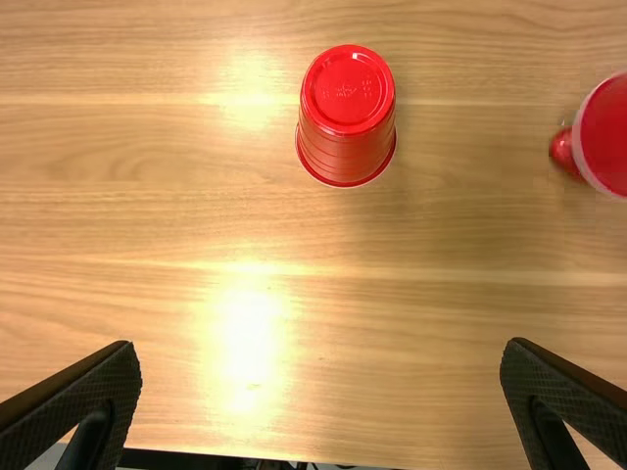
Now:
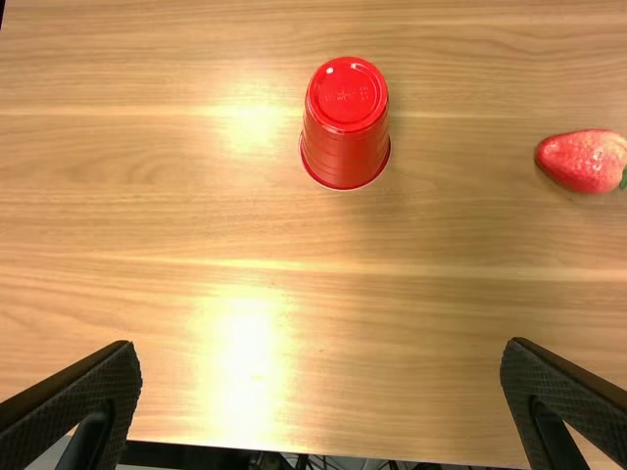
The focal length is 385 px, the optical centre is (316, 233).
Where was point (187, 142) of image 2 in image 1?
[173, 134]
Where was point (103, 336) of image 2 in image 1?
[93, 343]
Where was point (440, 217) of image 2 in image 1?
[448, 217]
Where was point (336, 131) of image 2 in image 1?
[335, 133]
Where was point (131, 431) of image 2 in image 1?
[129, 437]
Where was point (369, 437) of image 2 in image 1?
[370, 446]
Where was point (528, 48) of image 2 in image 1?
[553, 24]
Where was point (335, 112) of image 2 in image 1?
[334, 111]
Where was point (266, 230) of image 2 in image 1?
[261, 231]
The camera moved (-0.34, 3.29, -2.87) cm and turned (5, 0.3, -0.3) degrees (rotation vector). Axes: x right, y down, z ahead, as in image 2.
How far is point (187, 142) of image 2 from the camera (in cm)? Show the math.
Match in image 1: (173, 134)
Lens distortion: small
With the camera's turn undone = (173, 134) rotated by (-5, -0.3, 0.3) degrees = (174, 168)
Shift in y = 168 − 142 = 26 px
Pixels from centre = 168 − 233 = -65 px
Depth = (focal length × move down − pixels from centre × move ahead) ÷ shift = (385 × 3.29 − (-65) × (-2.87)) ÷ 26 = (1266.65 − 186.55) ÷ 26 = 1080.1 ÷ 26 = 41.5 cm
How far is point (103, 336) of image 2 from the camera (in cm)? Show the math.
Match in image 1: (93, 343)
Lens distortion: small
With the camera's turn undone = (93, 343) rotated by (-5, -0.3, 0.3) degrees = (83, 380)
Shift in y = 380 − 336 = 44 px
Pixels from centre = 380 − 233 = 147 px
Depth = (focal length × move down − pixels from centre × move ahead) ÷ shift = (385 × 3.29 − 147 × (-2.87)) ÷ 44 = (1266.65 − (-421.89)) ÷ 44 = 1688.54 ÷ 44 = 38.4 cm
